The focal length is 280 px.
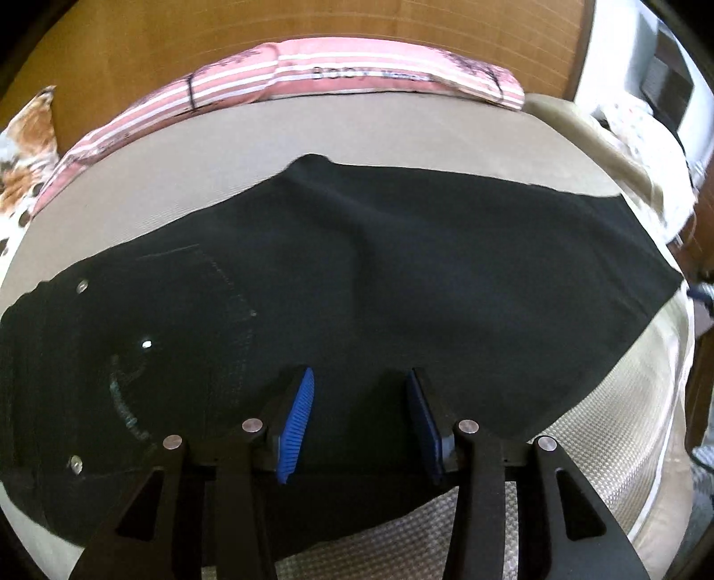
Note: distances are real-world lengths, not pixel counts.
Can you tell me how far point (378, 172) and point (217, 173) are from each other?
160 millimetres

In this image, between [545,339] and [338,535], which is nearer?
[338,535]

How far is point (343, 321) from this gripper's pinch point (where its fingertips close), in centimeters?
2.6

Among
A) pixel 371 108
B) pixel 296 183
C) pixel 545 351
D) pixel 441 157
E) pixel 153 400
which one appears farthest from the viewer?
pixel 371 108

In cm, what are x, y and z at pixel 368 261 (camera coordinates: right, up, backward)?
(0.5, 2.2, -15.5)

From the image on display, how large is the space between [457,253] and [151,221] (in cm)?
25.8

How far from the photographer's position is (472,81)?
1.240ft

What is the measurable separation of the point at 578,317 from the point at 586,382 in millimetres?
47

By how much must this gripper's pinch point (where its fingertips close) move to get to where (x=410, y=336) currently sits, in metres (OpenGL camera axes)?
(0.026, 0.017, -0.005)

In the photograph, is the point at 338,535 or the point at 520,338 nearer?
the point at 338,535

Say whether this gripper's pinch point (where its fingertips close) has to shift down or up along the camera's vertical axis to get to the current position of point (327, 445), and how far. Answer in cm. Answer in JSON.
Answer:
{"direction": "down", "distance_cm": 2.7}

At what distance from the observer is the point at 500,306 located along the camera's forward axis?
14.7cm

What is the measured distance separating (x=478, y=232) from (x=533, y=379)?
4.23 inches

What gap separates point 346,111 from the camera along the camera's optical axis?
12.43 inches

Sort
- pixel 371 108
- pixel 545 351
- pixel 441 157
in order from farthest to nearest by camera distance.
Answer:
1. pixel 371 108
2. pixel 441 157
3. pixel 545 351

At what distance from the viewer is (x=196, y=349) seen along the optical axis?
0.395 feet

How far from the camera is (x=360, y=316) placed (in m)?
0.139

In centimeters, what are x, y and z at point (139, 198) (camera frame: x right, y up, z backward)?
(-23.5, 10.9, -20.8)

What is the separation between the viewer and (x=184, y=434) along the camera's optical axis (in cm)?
9.8

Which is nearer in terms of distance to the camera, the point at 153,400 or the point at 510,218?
the point at 153,400

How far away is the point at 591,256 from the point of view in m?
0.183

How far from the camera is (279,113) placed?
0.303m

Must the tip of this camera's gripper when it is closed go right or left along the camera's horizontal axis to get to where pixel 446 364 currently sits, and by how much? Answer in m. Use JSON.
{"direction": "right", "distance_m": 0.044}

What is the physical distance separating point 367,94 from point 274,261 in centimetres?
39.3

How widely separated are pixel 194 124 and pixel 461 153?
378 millimetres

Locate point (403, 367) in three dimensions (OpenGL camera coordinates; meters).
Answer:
(0.021, -0.032, -0.127)

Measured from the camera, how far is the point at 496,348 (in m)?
0.133
